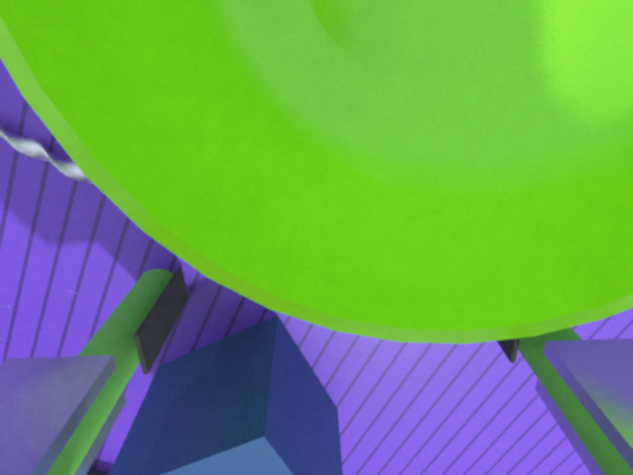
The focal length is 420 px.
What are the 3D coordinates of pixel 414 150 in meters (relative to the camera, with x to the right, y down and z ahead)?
(0.025, -0.022, 0.104)

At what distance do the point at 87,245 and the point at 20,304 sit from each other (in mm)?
33

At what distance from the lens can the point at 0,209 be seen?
11.9 cm

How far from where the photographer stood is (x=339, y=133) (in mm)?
102

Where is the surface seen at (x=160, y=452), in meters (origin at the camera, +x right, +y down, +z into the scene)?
(-0.039, 0.054, 0.105)

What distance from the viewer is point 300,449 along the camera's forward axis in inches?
4.28

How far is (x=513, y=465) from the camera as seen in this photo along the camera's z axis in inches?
6.64

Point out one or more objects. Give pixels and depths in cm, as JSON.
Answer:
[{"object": "cube", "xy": [235, 413], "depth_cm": 10.5}]

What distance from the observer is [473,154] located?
10.2cm

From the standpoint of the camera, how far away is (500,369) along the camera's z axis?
0.483 feet

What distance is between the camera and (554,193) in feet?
0.305

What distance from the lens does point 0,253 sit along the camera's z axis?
4.92 inches
